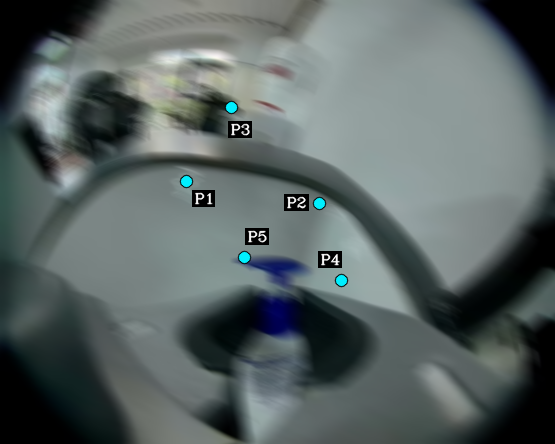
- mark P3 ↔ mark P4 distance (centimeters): 220.7
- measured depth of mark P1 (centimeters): 13.1
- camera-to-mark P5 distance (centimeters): 17.3
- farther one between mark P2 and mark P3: mark P3
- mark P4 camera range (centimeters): 14.5
